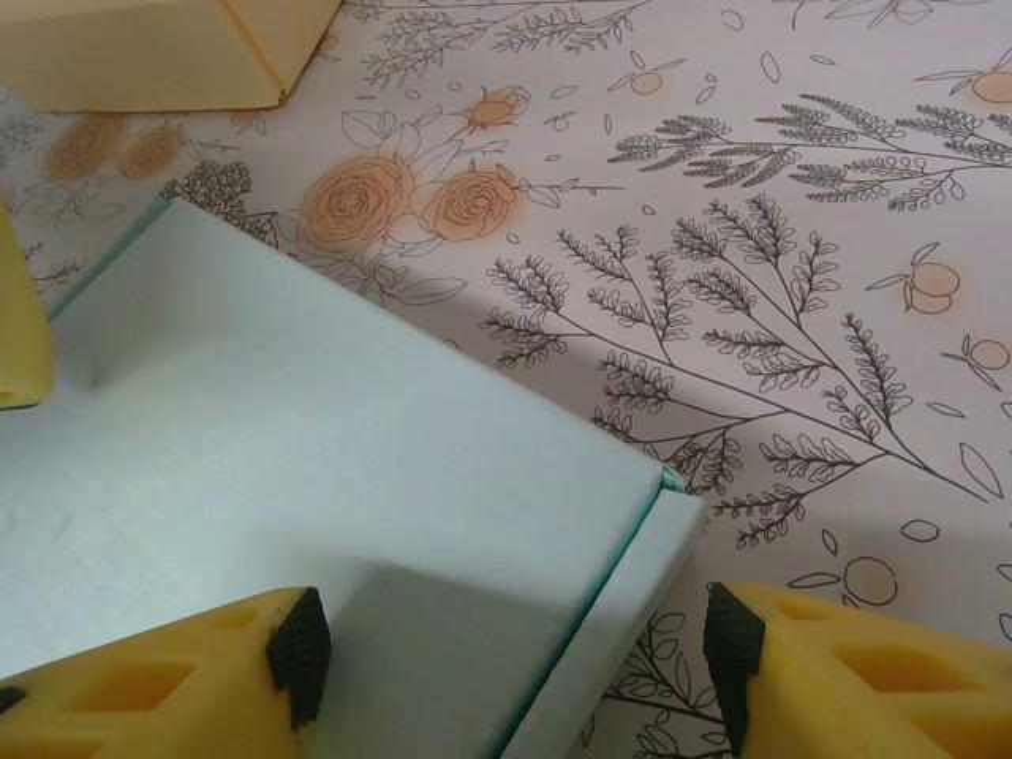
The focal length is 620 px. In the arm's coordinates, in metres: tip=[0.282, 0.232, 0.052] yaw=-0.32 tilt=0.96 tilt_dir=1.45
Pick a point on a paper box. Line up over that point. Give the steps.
Paper box: pixel (128, 56)
Where the gripper would land: (518, 614)
Gap right in the image ≈ -0.147 m
Gap up in the image ≈ 0.201 m
Image right, in the arm's axes = (cos(yaw), sin(yaw)) = (cos(-0.32), sin(-0.32)) = (0.949, -0.315)
Image up, in the arm's axes = (-sin(yaw), cos(yaw)) = (0.315, 0.949)
Move = gap right × image right + gap up × image up = -0.147 × (0.949, -0.315) + 0.201 × (0.315, 0.949) = (-0.076, 0.237) m
Target = tip + move = (0.282, 0.232) + (-0.076, 0.237) = (0.206, 0.469) m
Length of the move = √((-0.076)² + 0.237²) = 0.249 m
Lined up already (within 0.02 m)? 0.249 ≥ 0.02, so no
